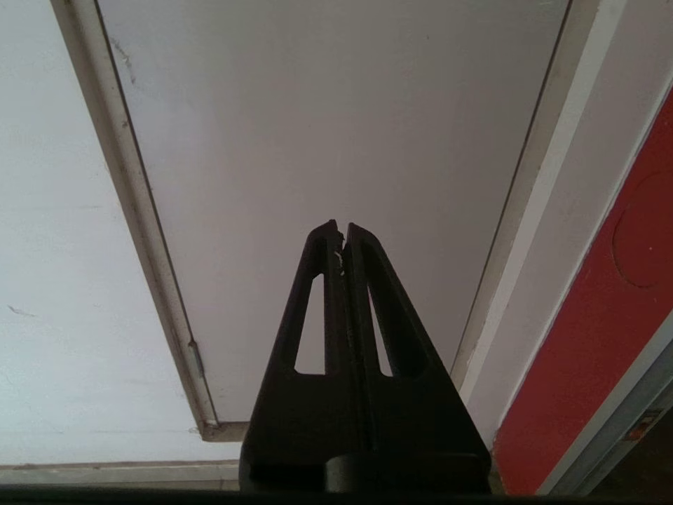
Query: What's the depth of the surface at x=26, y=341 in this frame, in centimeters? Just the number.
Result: 73.2
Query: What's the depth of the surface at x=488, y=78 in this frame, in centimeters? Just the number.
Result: 54.4
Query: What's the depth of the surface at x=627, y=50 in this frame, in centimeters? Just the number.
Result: 50.1
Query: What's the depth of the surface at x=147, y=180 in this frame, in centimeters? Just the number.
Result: 58.7
